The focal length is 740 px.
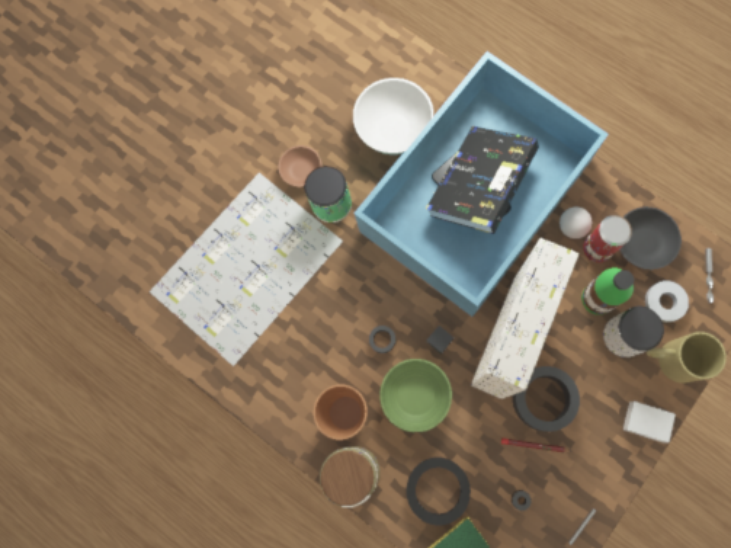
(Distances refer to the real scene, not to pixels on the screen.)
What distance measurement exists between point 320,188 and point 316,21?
1.329 feet

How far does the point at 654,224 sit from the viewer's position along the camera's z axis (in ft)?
4.329

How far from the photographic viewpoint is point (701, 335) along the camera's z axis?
119.3 cm

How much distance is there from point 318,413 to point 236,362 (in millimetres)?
198

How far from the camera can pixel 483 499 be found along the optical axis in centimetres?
125.3

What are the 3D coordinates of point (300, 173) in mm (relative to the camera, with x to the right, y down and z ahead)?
(-123, -190, 1391)

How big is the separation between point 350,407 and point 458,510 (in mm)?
249

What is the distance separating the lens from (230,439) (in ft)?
6.856

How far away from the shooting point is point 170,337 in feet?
4.423

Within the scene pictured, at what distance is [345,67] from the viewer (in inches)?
56.48

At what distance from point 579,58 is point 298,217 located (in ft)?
4.300

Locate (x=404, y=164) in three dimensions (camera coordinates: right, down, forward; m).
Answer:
(0.069, -0.192, 1.283)

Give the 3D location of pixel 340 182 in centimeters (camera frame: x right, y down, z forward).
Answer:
(-4.2, -15.9, 127.0)

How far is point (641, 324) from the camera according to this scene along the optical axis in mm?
1184

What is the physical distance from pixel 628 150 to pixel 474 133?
1024 mm

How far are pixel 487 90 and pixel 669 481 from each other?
123.7cm

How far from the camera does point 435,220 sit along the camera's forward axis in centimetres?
135.5

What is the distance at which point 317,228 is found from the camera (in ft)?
4.497
